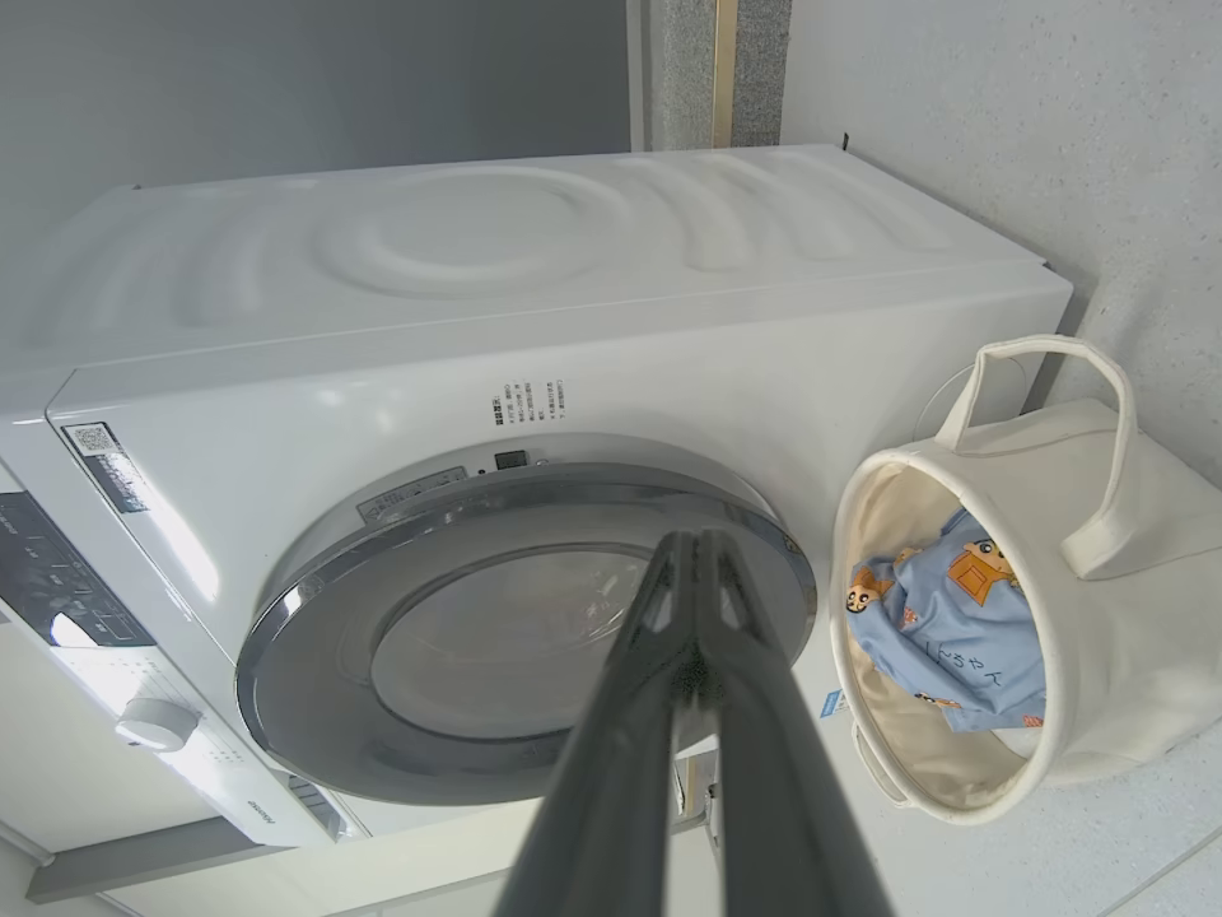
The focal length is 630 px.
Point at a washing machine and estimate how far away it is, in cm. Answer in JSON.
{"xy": [313, 431], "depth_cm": 41.1}
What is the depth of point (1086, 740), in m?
0.41
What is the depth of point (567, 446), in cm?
47.1
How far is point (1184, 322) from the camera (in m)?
0.47
